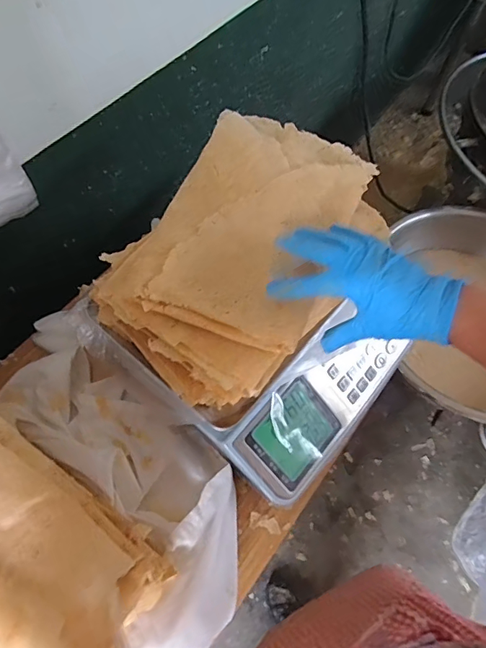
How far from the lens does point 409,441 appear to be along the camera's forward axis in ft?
4.420

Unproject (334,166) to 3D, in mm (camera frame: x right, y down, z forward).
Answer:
(110, -190, 536)

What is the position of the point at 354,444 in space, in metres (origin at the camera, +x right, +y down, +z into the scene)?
(0.334, 0.360, 1.336)

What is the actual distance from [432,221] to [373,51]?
58.0cm

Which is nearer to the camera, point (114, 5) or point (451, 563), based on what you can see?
point (114, 5)

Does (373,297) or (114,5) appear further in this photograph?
(114,5)

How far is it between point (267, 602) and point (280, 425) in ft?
2.665

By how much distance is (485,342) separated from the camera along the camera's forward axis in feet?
1.203

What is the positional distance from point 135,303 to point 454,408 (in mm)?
813

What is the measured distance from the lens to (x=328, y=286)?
40.8 centimetres

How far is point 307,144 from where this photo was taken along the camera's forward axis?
1.877 feet

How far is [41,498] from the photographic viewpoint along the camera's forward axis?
1.323 ft

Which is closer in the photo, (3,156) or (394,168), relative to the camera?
(3,156)

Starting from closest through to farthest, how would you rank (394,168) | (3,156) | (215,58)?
(3,156), (215,58), (394,168)

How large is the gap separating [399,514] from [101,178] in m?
1.157

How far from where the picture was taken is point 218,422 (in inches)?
19.11

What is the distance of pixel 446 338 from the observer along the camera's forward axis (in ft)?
1.238

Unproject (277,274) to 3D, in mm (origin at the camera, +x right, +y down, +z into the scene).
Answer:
(36, -52, 467)

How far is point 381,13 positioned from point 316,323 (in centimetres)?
119.1

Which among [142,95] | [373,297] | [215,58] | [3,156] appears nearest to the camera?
[373,297]

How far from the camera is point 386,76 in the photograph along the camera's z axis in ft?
4.905

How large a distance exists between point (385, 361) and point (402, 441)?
33.20 inches

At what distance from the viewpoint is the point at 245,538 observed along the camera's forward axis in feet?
1.785
